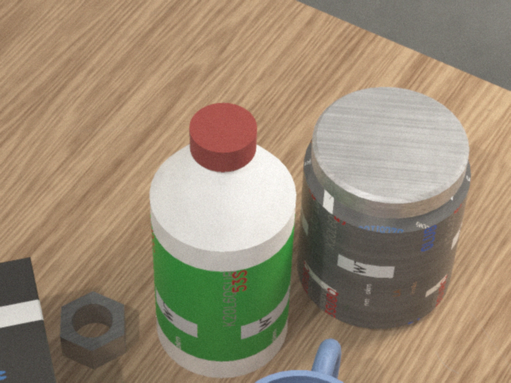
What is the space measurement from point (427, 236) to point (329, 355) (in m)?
0.080

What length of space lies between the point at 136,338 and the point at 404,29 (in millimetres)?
376

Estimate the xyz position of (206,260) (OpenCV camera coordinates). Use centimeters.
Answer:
(-2.2, 3.1, 66.2)

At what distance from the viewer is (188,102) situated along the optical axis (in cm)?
85.8

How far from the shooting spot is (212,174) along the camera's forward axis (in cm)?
64.7

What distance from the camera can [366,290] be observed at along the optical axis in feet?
2.381

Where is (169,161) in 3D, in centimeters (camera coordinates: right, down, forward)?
(-4.0, -1.4, 67.7)

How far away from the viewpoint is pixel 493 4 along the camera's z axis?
967mm

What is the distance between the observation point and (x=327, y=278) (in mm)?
733

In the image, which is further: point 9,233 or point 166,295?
point 9,233

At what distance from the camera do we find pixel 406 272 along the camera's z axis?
71.4cm

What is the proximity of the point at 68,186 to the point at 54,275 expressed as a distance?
6.2cm

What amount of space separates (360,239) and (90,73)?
249mm

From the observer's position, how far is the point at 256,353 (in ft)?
2.384

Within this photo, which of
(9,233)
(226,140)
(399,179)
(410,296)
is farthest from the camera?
(9,233)

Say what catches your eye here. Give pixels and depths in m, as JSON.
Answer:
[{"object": "bottle", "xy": [222, 246], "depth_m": 0.655}, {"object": "jar", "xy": [382, 207], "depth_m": 0.680}]

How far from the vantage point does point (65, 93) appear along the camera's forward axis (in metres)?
0.861

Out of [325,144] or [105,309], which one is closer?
[325,144]
